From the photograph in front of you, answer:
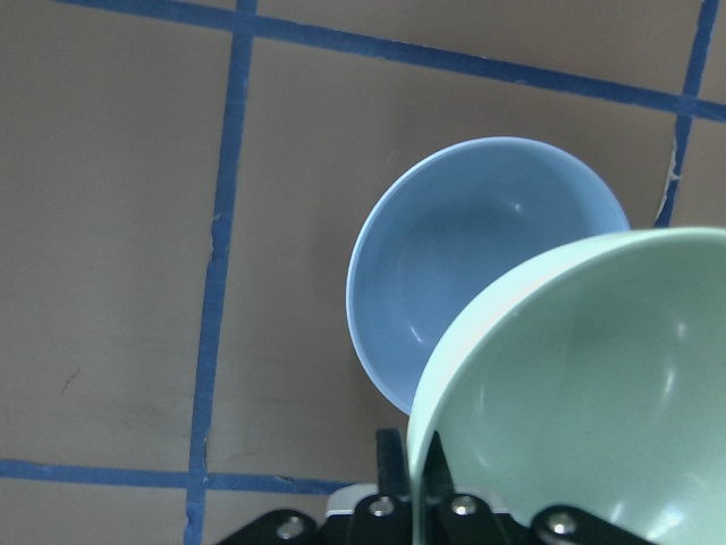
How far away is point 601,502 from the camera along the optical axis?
19.7cm

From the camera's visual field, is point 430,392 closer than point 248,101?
Yes

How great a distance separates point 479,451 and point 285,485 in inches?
5.79

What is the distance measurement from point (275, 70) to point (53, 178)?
121 mm

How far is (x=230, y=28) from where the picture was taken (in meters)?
0.257

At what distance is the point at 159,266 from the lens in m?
0.272

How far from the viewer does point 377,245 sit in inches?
9.76

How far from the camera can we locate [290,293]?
282 mm

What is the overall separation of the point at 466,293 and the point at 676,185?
0.445 feet

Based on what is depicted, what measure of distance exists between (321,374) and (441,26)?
19.4 centimetres

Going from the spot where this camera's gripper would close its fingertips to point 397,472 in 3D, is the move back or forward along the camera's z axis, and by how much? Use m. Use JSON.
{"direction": "back", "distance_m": 0.029}

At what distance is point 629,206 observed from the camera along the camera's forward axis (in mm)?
295

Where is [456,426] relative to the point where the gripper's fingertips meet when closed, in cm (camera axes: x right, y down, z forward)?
(2.0, -0.3, 2.9)

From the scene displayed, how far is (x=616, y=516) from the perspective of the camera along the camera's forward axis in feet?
0.641

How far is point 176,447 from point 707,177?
334 millimetres

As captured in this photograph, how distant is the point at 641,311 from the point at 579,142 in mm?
135

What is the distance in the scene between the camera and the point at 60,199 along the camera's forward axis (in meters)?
0.261

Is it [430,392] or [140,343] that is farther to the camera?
[140,343]

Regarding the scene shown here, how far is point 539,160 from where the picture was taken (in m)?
0.237

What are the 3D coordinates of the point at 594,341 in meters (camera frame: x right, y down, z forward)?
(0.083, 0.024, 0.192)

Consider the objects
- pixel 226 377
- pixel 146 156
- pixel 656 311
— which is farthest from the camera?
pixel 226 377

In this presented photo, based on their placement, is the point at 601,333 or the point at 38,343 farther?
the point at 38,343

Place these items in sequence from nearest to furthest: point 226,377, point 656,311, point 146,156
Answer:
1. point 656,311
2. point 146,156
3. point 226,377

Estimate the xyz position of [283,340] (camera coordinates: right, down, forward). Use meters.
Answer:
(-0.045, 0.036, 0.286)

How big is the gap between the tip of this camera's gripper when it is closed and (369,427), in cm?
14.4

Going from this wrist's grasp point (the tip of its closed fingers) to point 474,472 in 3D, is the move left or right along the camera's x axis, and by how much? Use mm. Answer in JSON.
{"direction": "right", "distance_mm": 28}

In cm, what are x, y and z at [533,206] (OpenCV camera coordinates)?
(8.5, -3.5, 26.6)
